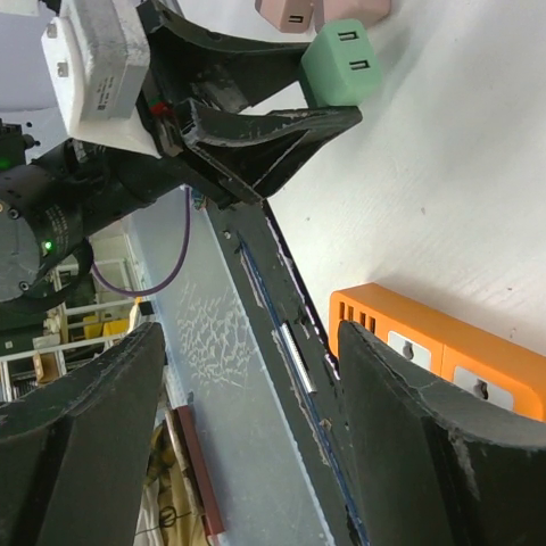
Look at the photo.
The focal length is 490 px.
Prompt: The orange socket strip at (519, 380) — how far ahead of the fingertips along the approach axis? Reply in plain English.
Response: Only counting the approach direction, the orange socket strip at (519, 380) is forward of the fingertip plane by 1.9 cm.

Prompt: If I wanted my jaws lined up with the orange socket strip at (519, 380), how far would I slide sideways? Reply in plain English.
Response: Taken left-right from the claw, the orange socket strip at (519, 380) is located 11.9 cm to the right.

